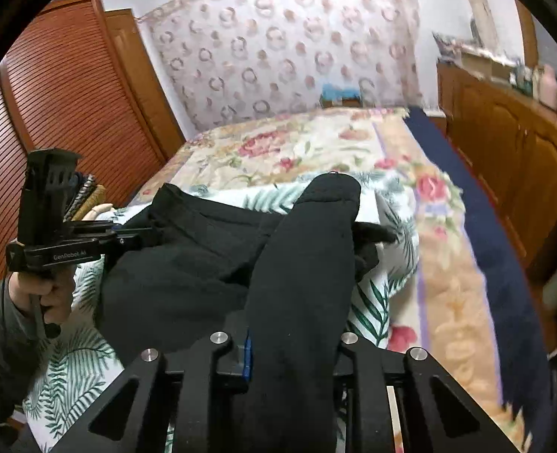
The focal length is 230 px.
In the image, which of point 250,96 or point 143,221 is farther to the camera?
point 250,96

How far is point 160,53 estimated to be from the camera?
1535 millimetres

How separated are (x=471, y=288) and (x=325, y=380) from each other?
0.470m

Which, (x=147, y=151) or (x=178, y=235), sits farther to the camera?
(x=147, y=151)

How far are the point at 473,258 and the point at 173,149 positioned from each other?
1743 millimetres

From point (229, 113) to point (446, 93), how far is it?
191.0 centimetres

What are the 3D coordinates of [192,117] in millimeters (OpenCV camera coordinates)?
(-878, -1106, 2053)

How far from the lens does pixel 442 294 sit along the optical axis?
35.4cm

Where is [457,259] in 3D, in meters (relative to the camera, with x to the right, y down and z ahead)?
(0.392, 0.068, 0.393)

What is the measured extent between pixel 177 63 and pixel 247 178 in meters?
1.754

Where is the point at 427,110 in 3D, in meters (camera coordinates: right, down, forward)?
(1.241, -0.989, 1.462)

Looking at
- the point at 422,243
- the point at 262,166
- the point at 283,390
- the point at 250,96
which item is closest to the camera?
the point at 283,390

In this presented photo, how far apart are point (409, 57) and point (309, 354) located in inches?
80.61

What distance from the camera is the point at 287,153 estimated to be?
0.939 meters

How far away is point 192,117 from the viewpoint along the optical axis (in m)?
2.045

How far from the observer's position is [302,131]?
1.078 meters

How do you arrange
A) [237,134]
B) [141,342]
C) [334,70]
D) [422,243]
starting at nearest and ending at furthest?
[141,342] < [422,243] < [237,134] < [334,70]

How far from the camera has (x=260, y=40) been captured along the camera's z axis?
1.425 meters

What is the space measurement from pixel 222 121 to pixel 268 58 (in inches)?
30.29

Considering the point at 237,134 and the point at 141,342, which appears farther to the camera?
the point at 237,134

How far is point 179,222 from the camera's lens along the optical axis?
0.757ft

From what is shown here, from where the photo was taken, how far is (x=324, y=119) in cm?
112.4

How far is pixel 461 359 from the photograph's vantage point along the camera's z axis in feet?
0.837
